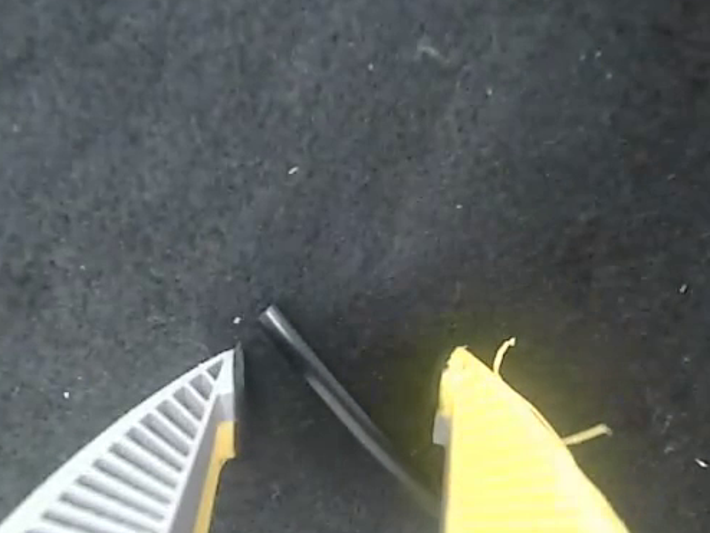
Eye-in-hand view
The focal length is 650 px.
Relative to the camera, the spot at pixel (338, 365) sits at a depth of 11.7 cm.
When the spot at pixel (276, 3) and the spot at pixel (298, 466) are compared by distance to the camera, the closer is the spot at pixel (276, 3).
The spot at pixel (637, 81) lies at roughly 10.9 cm from the camera.
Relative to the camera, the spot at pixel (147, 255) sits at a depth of 11.0 cm.
